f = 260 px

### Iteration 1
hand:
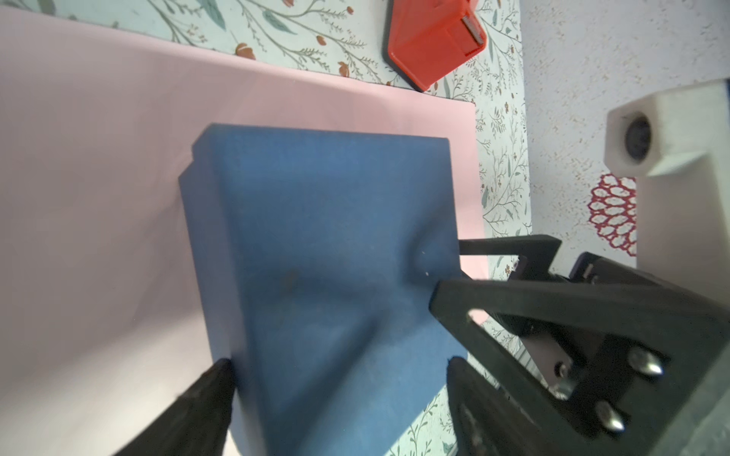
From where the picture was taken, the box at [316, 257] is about 8.9 cm away.
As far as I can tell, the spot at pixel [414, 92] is 25.6 cm from the camera.

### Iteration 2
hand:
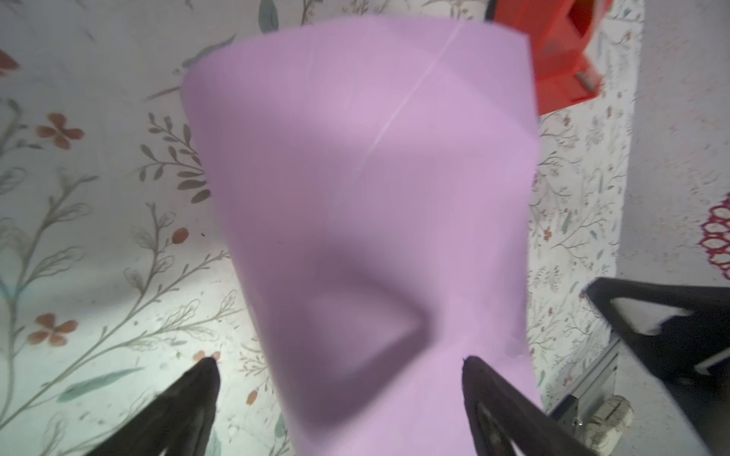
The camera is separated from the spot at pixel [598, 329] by 44.5 cm.
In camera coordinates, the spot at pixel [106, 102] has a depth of 10.6 cm.
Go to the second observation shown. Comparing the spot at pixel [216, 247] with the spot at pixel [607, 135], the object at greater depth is the spot at pixel [607, 135].
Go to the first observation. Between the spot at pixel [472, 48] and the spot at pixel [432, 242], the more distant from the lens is the spot at pixel [472, 48].

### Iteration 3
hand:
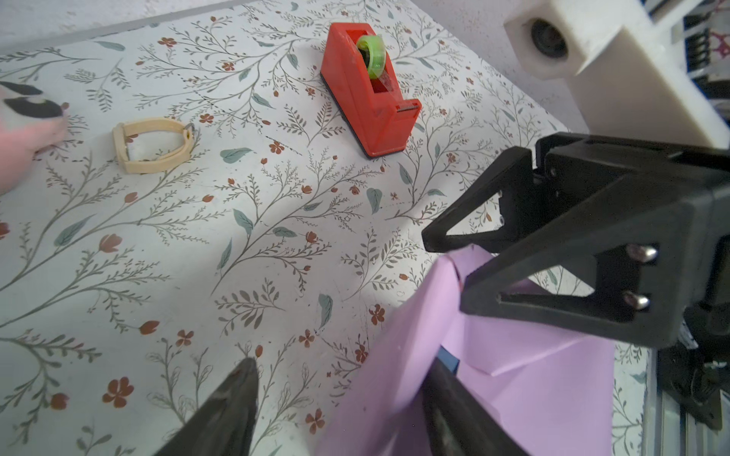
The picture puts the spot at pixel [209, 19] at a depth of 35.9 cm.
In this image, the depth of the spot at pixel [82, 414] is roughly 16.3 cm.

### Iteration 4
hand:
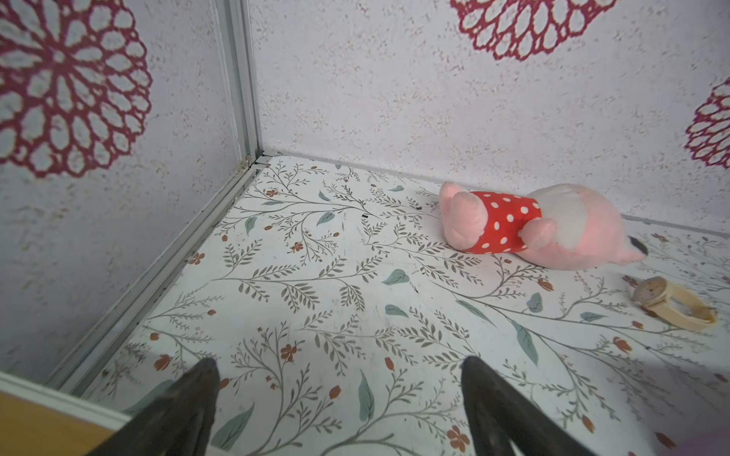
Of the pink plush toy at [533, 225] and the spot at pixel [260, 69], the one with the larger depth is the spot at pixel [260, 69].
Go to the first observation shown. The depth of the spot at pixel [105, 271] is 11.0 cm.
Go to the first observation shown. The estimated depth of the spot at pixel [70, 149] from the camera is 10.4 cm.
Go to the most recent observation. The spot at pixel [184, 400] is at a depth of 7.4 cm.
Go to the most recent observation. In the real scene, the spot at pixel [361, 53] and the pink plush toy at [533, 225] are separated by 31.7 cm, point to point.
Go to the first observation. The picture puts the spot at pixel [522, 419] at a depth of 6.2 cm.
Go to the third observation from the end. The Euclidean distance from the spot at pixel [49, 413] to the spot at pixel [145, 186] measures 9.9 cm.
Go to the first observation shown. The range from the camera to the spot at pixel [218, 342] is 11.0 cm.
